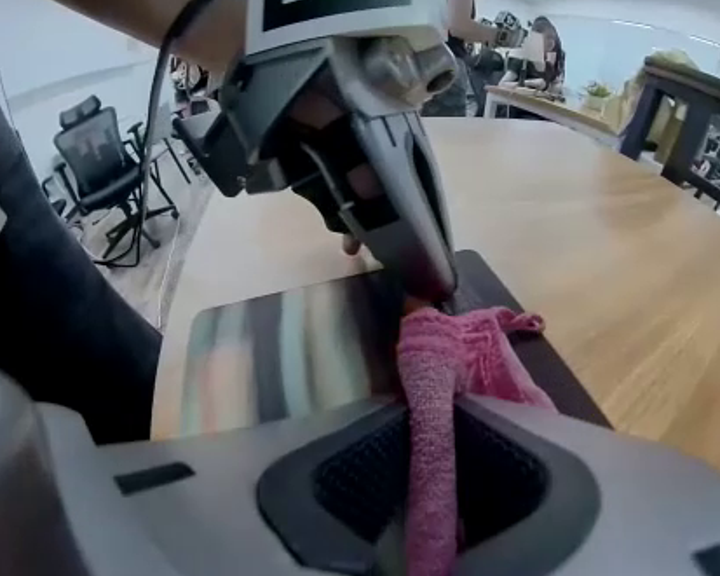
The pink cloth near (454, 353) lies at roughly 99 millimeters from the camera.
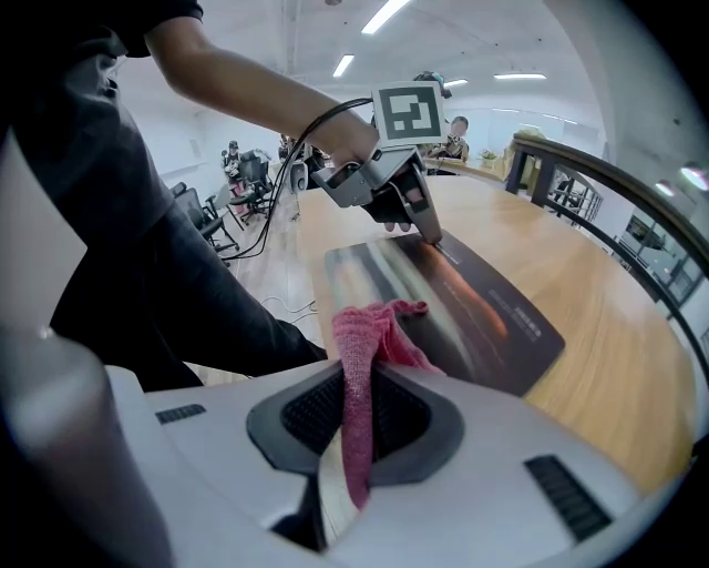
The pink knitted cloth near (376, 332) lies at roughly 106 millimeters from the camera.
